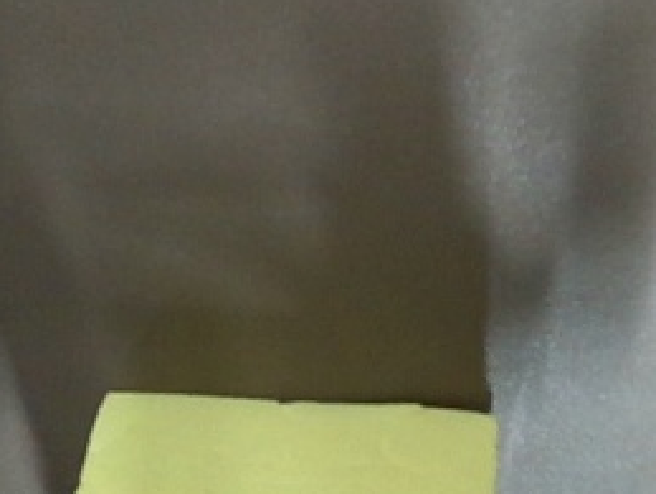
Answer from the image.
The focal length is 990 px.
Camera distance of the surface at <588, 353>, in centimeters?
It's roughly 15.0 cm from the lens.
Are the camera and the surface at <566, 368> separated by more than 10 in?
no
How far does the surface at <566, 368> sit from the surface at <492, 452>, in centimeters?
That's roughly 1.8 cm.
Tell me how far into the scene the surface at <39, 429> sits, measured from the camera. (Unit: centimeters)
Depth: 16.1 cm.
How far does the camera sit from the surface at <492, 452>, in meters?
Roughly 0.145 m.
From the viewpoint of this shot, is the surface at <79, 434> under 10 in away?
yes
